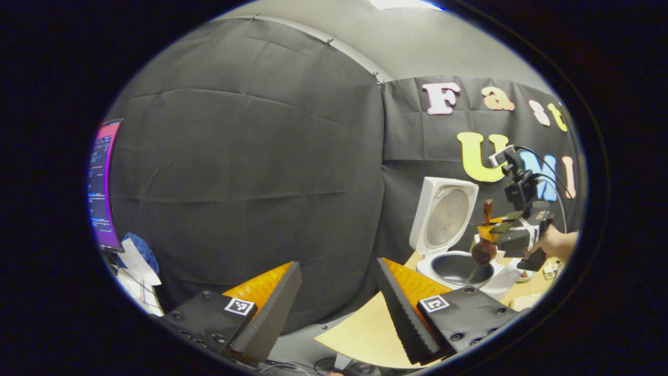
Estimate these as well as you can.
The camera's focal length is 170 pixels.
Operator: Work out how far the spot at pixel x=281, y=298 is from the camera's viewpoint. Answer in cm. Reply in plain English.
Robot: The z-distance from the camera to the spot at pixel x=281, y=298 is 8.9 centimeters.
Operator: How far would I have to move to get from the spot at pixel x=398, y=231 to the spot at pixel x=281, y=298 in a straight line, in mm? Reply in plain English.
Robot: In the real scene, the spot at pixel x=398, y=231 and the spot at pixel x=281, y=298 are separated by 1049 millimeters, point to point.
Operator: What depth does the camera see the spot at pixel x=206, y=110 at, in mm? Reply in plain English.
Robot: The estimated depth of the spot at pixel x=206, y=110 from the camera is 362 millimeters.
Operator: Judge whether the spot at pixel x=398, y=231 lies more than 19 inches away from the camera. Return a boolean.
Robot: true
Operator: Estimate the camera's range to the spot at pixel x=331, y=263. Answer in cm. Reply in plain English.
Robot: The spot at pixel x=331, y=263 appears at a camera distance of 83.9 centimeters.
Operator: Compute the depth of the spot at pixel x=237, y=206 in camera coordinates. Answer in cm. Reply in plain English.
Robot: The spot at pixel x=237, y=206 has a depth from the camera of 49.6 centimeters.
